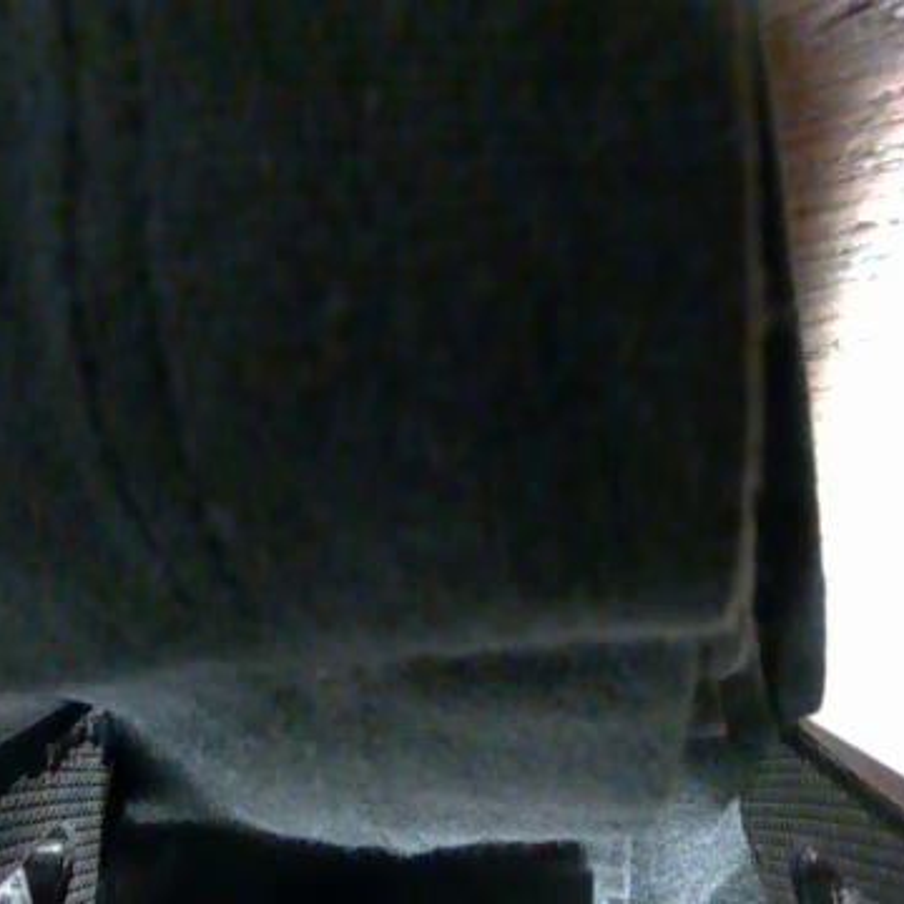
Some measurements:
offset from gripper axis to the fabric @ (x=199, y=322): 0.02 m to the left; 0.05 m up
the fabric @ (x=199, y=322) camera range: 0.07 m
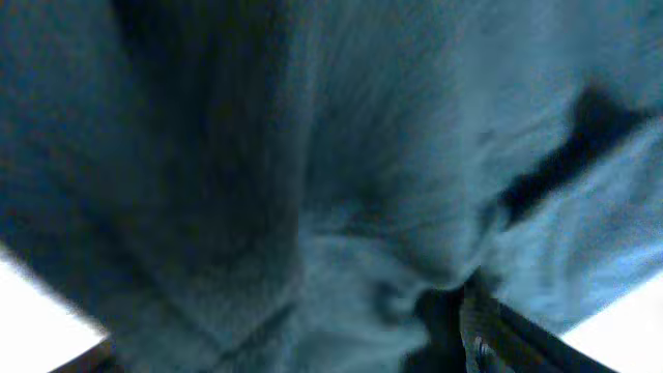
offset from gripper axis to the fabric @ (x=353, y=131): 0.01 m to the right; 0.04 m up
the fabric @ (x=353, y=131) camera range: 0.10 m
